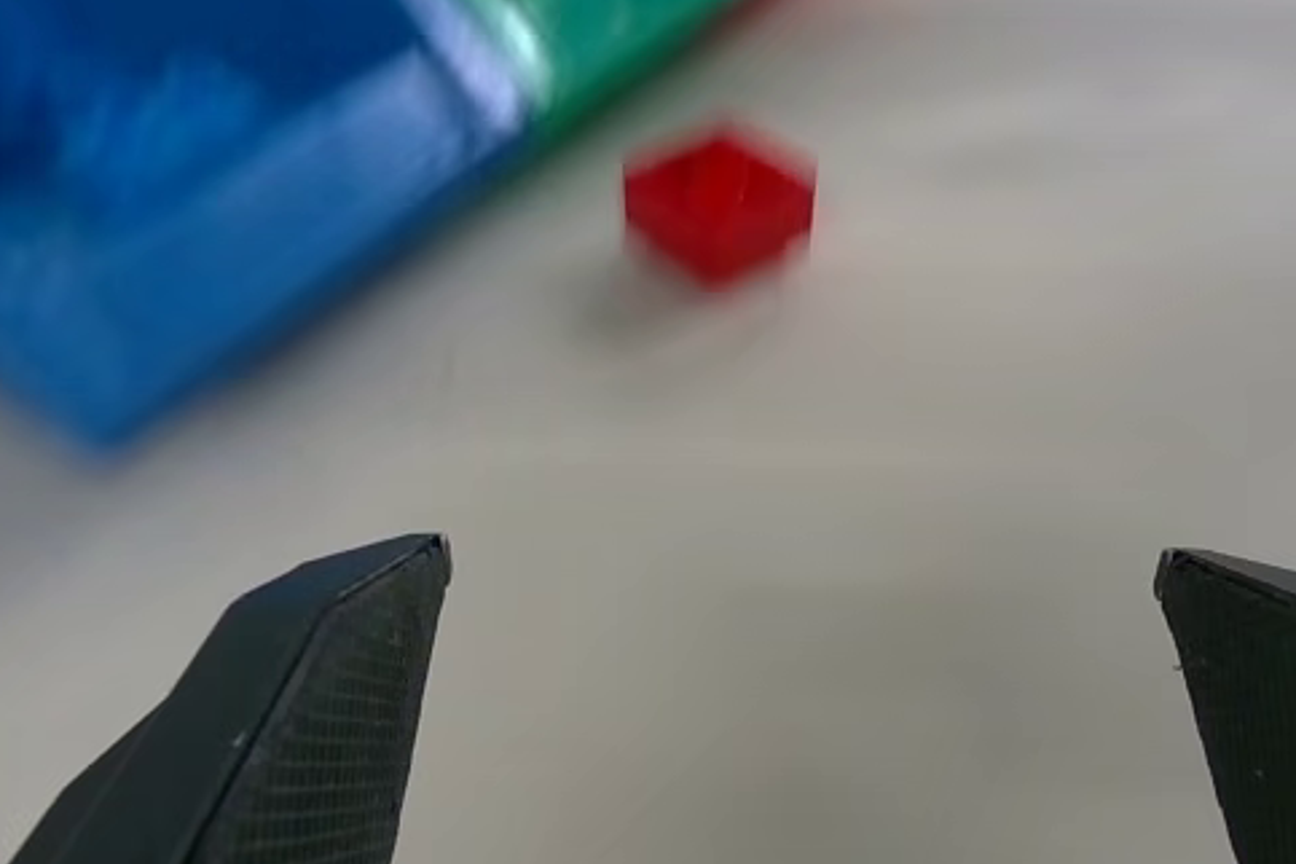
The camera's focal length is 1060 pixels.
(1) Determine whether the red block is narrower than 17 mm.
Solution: no
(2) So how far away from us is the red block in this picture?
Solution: 243 mm
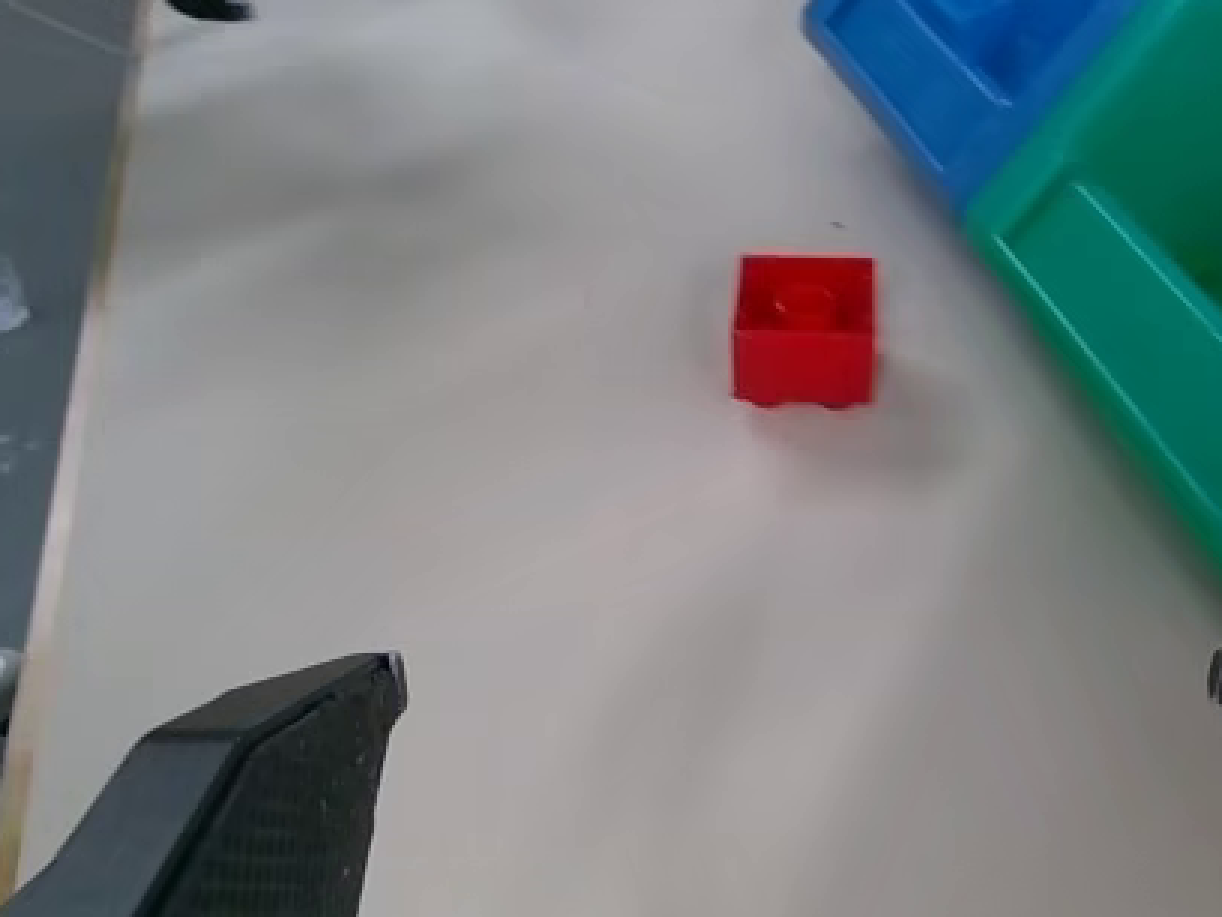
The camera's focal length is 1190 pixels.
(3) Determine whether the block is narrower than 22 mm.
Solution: no
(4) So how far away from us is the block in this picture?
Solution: 264 mm
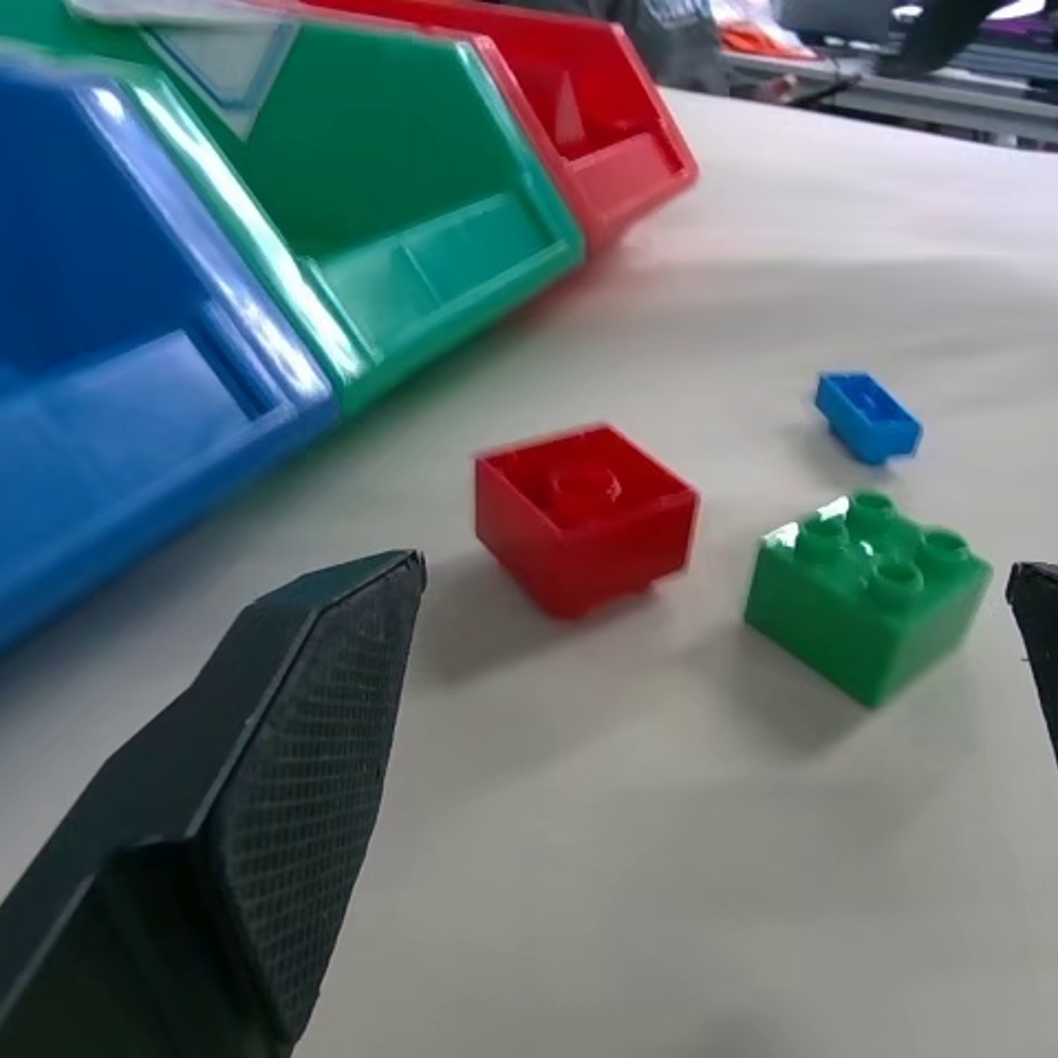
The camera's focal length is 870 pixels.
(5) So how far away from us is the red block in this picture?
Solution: 165 mm
